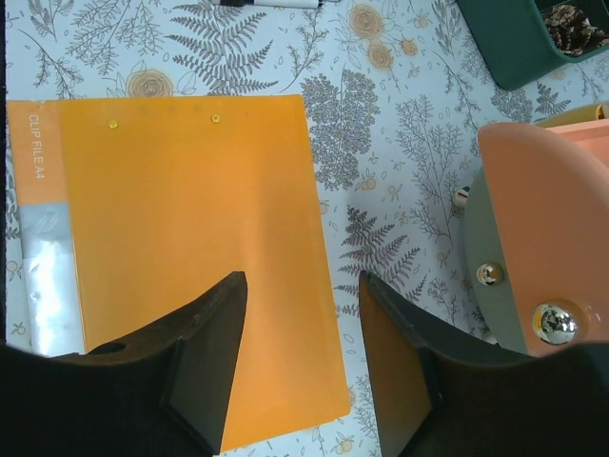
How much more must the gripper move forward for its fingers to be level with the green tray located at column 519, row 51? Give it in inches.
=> 12.3 in more.
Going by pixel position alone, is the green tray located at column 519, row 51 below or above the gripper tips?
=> The green tray located at column 519, row 51 appears above the gripper tips in the picture.
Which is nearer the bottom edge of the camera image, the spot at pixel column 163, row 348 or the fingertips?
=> The spot at pixel column 163, row 348 is closer to the bottom edge than the fingertips.
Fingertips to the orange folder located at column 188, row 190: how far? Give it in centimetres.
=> 21.4 cm from the fingertips.
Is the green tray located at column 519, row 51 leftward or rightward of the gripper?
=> Looks like right.
